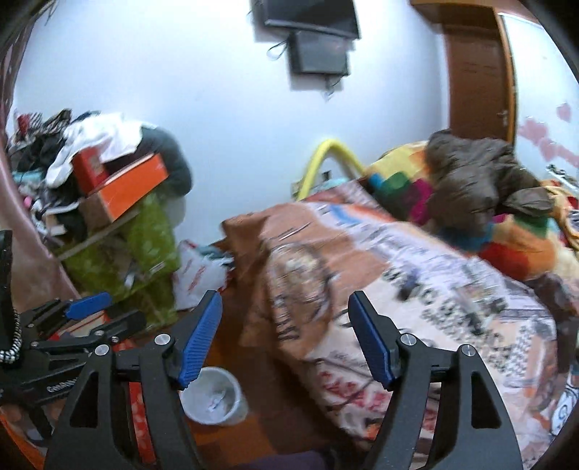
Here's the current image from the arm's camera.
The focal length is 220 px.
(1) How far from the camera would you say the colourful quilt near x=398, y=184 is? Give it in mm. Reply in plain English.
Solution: Depth: 725 mm.
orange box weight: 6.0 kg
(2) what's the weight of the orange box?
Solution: The orange box weighs 6.0 kg.
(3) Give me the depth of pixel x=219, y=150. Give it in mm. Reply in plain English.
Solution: Roughly 1054 mm from the viewpoint.
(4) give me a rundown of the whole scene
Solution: It's a lived-in bedroom with a bed under a patterned cover and bunched-up blankets and dark fabric at the far end. Clothes and boxes are piled on the left, with a white bucket on the floor nearby. The black and blue gripper shows along the bottom of the frame.
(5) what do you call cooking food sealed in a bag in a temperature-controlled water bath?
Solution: sous vide
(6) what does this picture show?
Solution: A cluttered bedroom seen from a gripper camera, with a bed on the right and piled clothes and boxes on the left.
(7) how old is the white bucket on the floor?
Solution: Can't tell the bucket's age from a photo.
